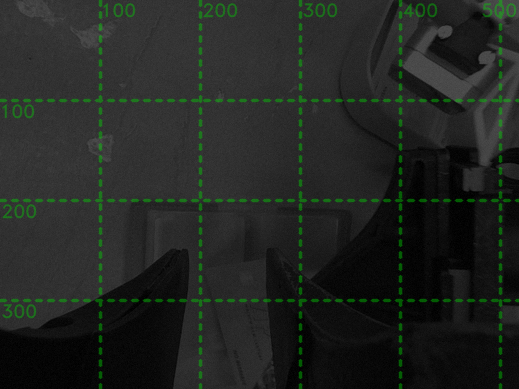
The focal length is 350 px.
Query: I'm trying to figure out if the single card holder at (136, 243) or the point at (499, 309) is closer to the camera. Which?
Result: The point at (499, 309).
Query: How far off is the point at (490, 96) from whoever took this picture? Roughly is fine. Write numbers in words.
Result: Fifteen centimetres.
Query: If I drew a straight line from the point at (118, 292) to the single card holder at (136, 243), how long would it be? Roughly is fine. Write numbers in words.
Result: Fourteen centimetres.
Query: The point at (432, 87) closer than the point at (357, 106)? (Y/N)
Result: Y.
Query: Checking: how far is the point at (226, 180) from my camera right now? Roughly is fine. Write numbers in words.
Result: Twenty-four centimetres.
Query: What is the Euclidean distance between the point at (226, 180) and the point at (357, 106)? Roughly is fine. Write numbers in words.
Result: Eleven centimetres.
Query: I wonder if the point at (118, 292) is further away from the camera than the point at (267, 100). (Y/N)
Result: N.
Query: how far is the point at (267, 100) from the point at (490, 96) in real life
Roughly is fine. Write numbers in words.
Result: Fourteen centimetres.
